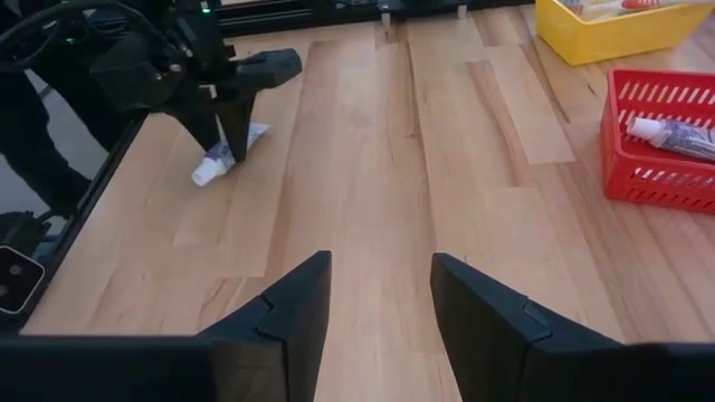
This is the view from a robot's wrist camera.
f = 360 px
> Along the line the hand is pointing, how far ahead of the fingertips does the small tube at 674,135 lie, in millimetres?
about 210 millimetres
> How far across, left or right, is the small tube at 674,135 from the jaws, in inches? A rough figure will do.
10 inches to the right
